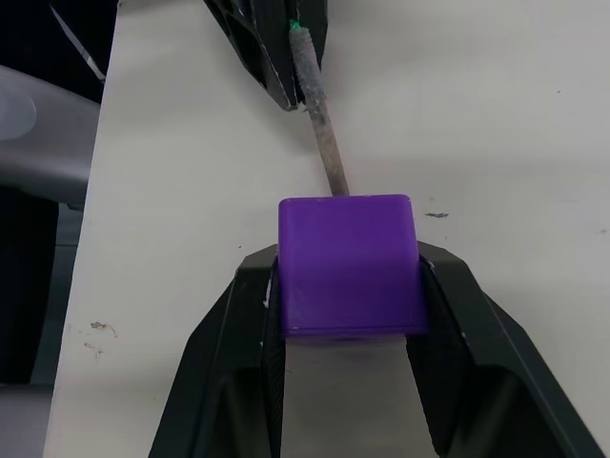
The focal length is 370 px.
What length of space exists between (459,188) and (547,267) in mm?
31

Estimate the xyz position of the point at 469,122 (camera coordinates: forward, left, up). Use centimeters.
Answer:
(11.5, -5.1, 3.2)

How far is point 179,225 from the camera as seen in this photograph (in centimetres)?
10.9

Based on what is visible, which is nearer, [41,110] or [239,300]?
[239,300]

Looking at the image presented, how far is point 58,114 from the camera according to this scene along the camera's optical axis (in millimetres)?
252

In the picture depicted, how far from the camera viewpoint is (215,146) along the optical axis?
117 mm

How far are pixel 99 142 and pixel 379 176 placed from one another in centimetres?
9.0

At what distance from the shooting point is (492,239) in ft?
0.337

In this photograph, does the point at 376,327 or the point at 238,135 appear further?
the point at 238,135

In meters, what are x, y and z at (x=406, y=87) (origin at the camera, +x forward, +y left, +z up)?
(0.120, -0.033, 0.045)

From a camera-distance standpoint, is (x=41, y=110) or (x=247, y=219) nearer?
(x=247, y=219)

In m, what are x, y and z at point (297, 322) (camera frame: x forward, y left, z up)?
(0.072, 0.001, -0.019)

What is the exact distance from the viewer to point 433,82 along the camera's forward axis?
120mm

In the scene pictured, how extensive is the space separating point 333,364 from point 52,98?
0.276 m

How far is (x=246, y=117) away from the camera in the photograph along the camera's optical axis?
0.391 feet

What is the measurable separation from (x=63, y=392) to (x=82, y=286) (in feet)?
0.090

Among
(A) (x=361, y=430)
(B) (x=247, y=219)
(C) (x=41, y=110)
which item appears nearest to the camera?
(A) (x=361, y=430)

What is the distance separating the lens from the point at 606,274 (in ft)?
0.322

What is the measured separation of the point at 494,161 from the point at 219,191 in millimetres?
82

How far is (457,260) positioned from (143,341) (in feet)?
0.266

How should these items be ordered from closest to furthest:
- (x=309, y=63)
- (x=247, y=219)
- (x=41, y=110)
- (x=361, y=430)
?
(x=361, y=430)
(x=309, y=63)
(x=247, y=219)
(x=41, y=110)

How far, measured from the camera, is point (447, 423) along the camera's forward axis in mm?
66

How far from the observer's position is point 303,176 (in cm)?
11.1
